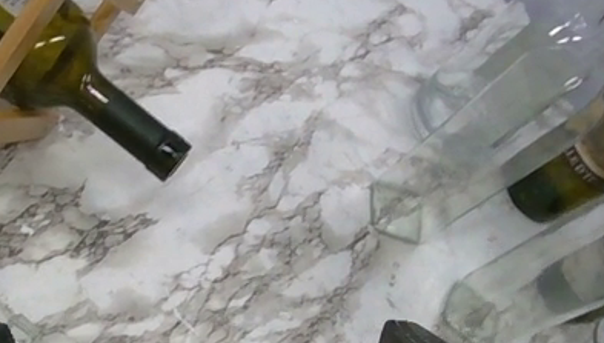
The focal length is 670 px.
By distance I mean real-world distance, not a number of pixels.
**Q: distance between the spot at <466, 97> and the spot at <86, 223>?**
0.379 meters

**Which one is less deep in the scene, the spot at <83, 205> or the spot at <469, 314>?**
the spot at <83, 205>

**What's the distance to the spot at <574, 271> from the camera position?**
0.498 meters

**What depth does the camera see the spot at <89, 339> at?**
0.405 meters

**How far from the camera would you say the spot at <466, 97> is?**
0.655 meters

**How long would a straight line from the spot at <89, 339> to the spot at <469, 314> be?**
0.320 meters

**Tell me the distance from the camera to the spot at <86, 223>.**
0.445 meters

